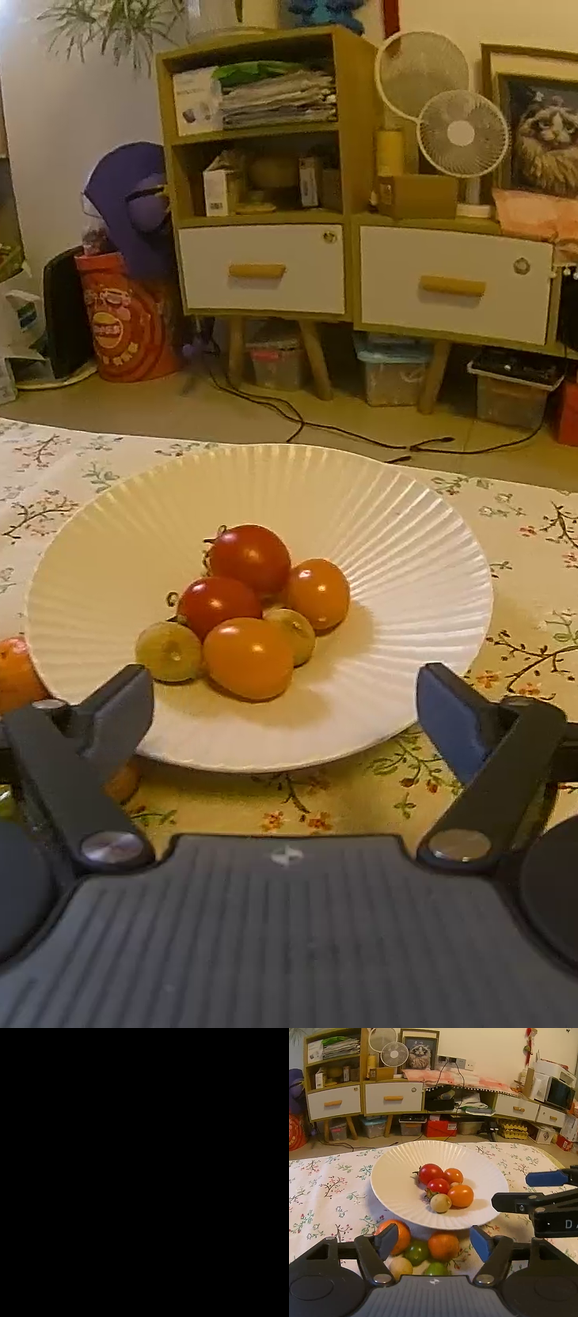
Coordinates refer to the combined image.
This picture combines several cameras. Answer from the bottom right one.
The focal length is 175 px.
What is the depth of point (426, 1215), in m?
0.214
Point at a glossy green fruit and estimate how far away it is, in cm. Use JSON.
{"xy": [417, 1252], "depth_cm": 18.5}
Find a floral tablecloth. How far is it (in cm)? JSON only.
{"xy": [311, 1192], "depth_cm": 25.6}
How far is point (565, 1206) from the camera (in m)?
0.087
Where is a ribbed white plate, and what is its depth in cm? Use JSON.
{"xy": [397, 1159], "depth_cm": 29.4}
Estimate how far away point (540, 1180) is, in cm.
17.0
